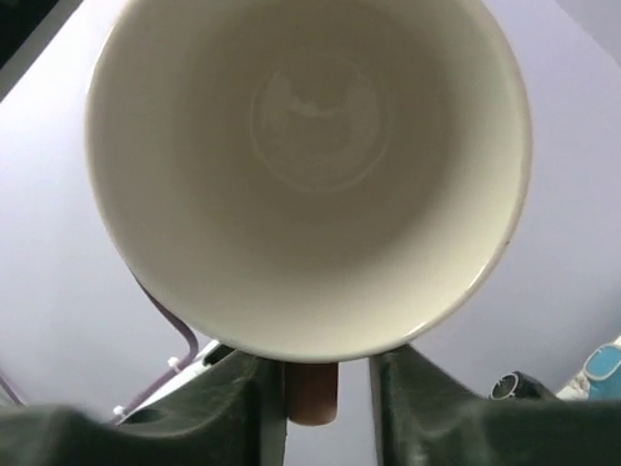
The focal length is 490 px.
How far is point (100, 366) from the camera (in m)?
0.785
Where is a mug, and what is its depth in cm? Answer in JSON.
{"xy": [309, 115], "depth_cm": 13.4}
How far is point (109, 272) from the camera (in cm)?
76.1
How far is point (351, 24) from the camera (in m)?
0.111
